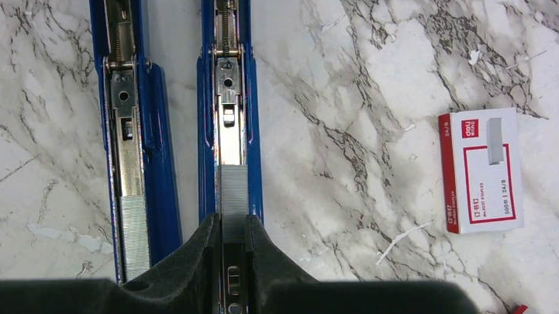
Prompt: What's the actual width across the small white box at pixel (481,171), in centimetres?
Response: 4.2 centimetres

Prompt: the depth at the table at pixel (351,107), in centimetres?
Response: 19.1 centimetres

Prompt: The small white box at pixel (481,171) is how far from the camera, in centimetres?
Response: 18.6 centimetres

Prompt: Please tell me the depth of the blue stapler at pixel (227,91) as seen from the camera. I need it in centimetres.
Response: 15.9 centimetres

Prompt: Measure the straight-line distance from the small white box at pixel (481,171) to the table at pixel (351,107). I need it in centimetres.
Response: 8.0 centimetres

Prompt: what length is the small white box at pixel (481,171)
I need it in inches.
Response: 2.6 inches

